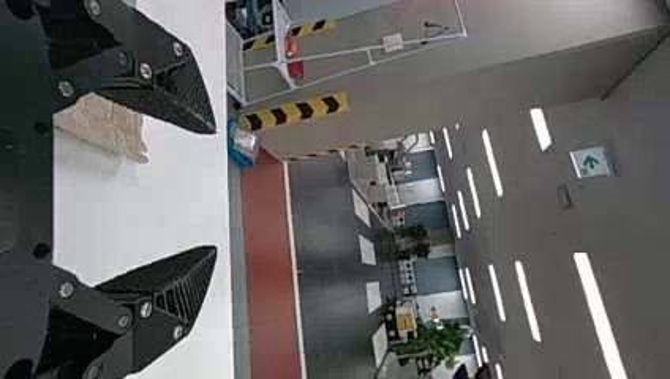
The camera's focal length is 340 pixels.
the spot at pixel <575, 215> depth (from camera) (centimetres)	346.4
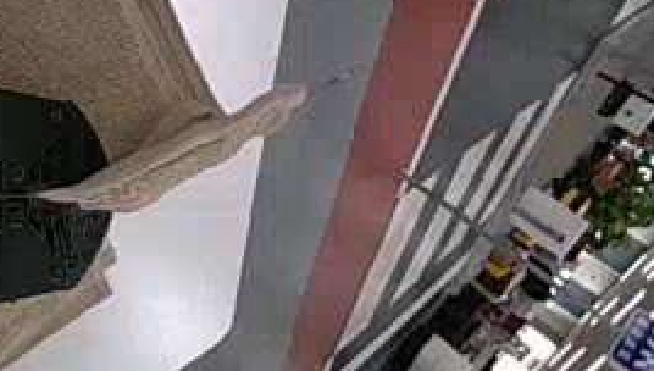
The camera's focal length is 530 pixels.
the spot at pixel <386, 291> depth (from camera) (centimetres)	529.0
